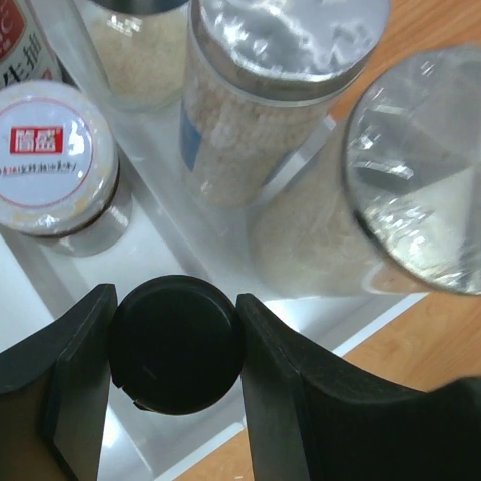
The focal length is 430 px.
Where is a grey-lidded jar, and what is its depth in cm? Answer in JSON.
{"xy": [278, 54], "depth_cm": 11.9}
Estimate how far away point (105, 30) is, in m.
0.193
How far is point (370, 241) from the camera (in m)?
0.114
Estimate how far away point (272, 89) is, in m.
0.124
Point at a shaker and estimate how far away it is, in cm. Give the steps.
Position in the image: (440, 202)
Opposite edges: (421, 53), (422, 290)
Apparent size = √((422 - 421)² + (290 - 53)²) = 237 px
Actual size ≈ 6.3 cm
Distance = focal length × actual size / apparent size = 430 × 6.3 / 237 = 11.4 cm
